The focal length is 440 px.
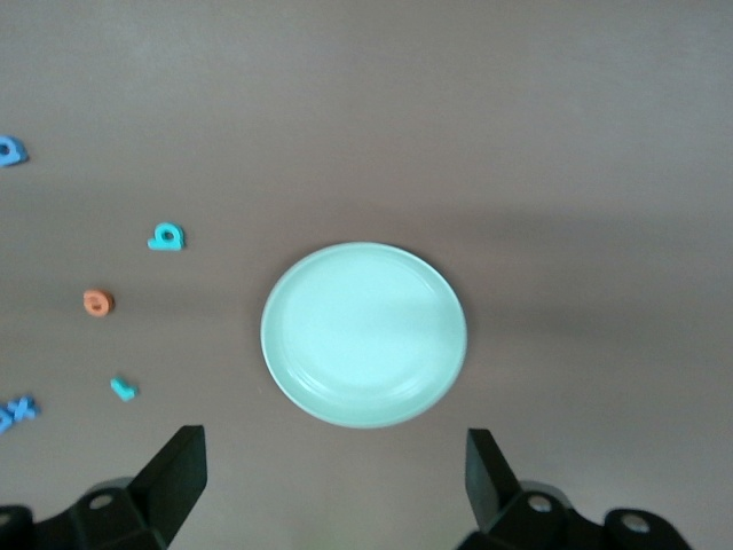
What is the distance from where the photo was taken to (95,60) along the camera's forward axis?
1.235 ft

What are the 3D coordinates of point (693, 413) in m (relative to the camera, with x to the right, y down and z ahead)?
(0.356, 0.150, 0.482)

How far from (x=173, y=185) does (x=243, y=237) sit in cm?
7.9

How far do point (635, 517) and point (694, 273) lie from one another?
427 millimetres

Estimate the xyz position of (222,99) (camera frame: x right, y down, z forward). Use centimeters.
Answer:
(-12.8, -15.5, 38.5)

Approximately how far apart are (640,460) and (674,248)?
0.826 feet

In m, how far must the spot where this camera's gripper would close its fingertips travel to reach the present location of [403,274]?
0.28

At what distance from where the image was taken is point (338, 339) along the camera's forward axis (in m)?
0.46

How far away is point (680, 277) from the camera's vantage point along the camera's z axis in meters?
0.43

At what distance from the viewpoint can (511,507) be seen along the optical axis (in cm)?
10.5

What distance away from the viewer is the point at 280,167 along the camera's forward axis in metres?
0.40

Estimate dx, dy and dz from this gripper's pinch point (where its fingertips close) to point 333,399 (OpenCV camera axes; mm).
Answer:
(-27, 70, 307)

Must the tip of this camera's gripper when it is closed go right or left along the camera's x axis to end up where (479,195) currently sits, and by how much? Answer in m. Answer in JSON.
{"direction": "right", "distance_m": 0.112}

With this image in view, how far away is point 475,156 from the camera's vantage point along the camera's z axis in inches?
15.67

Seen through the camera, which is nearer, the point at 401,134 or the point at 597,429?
the point at 401,134

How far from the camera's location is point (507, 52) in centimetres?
37.0

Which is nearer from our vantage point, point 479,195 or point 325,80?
point 325,80

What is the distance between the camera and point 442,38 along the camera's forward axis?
367 millimetres

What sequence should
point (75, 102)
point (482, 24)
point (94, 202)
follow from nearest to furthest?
point (482, 24), point (75, 102), point (94, 202)

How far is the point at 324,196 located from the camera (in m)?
0.41

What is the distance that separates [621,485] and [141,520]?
0.57 m

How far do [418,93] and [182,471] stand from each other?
345 mm

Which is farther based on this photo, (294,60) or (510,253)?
(510,253)

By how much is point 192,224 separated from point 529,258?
0.33 metres

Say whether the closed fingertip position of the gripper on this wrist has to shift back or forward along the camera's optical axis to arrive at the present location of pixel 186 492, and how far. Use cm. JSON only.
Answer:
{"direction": "back", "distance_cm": 2.9}

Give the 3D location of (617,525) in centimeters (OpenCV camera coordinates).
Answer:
(5.4, 5.4, 9.6)

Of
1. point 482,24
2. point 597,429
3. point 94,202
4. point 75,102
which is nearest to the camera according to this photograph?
point 482,24
